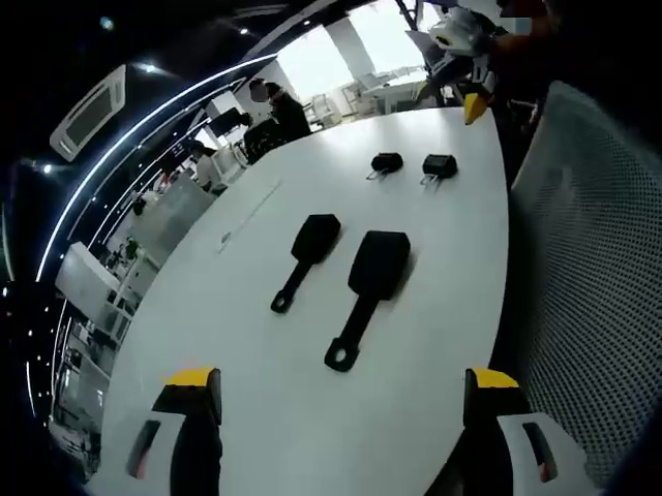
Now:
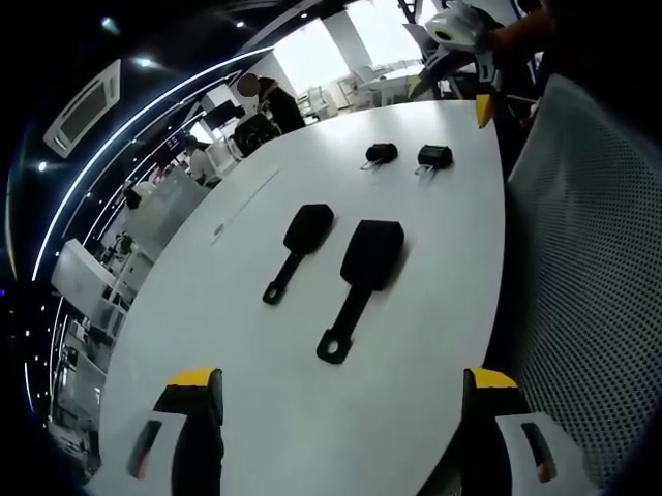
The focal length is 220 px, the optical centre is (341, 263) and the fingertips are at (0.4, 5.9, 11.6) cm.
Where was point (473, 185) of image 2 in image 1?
[477, 194]
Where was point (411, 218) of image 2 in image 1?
[417, 228]
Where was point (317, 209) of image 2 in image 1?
[323, 219]
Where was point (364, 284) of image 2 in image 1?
[371, 294]
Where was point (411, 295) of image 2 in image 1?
[417, 304]
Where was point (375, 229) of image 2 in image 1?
[382, 240]
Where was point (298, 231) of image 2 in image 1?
[305, 242]
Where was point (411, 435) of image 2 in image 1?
[416, 440]
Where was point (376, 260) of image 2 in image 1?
[383, 270]
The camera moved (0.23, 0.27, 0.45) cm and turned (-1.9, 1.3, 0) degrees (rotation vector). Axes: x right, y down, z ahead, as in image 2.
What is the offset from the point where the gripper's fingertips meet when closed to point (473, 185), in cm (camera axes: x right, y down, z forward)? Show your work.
Match in image 1: (477, 194)
Lens distortion: too large to triangulate
Depth by eye ≈ 24.1 cm
Right of the camera ≈ 17.5 cm
Down from the camera ≈ -10.4 cm
Offset = (right, down, depth) - fingertips = (17.5, -10.4, 24.1) - (0.4, 5.9, 11.6) = (17.1, -16.3, 12.5) cm
Between the fingers? no
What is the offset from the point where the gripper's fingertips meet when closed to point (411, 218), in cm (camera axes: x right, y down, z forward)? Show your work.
Match in image 1: (417, 228)
Lens distortion: small
Without the rotation = (417, 228) rotated by (1.9, -1.3, 0) degrees = (412, 221)
Shift in y = 221 - 218 = 3 px, too small to triangulate
Depth by eye ≈ 25.0 cm
Right of the camera ≈ 8.4 cm
Down from the camera ≈ -5.4 cm
Offset = (right, down, depth) - fingertips = (8.4, -5.4, 25.0) - (0.4, 5.9, 11.6) = (8.0, -11.3, 13.4) cm
Between the fingers? no
